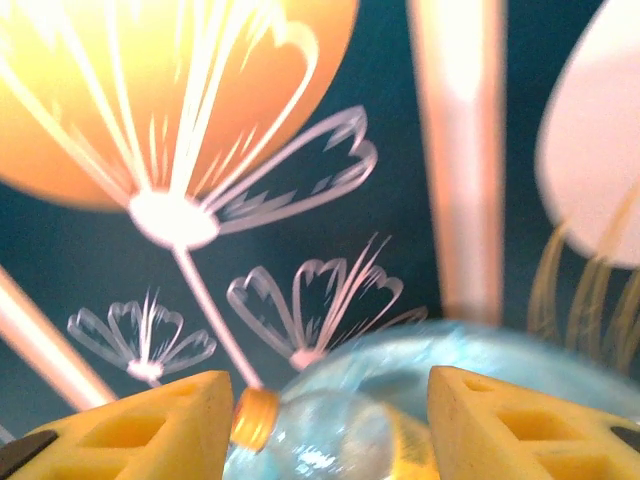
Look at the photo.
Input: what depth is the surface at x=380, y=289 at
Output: About 30.0cm
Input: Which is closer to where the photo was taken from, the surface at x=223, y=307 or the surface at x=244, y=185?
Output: The surface at x=244, y=185
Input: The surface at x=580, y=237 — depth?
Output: About 27.8cm
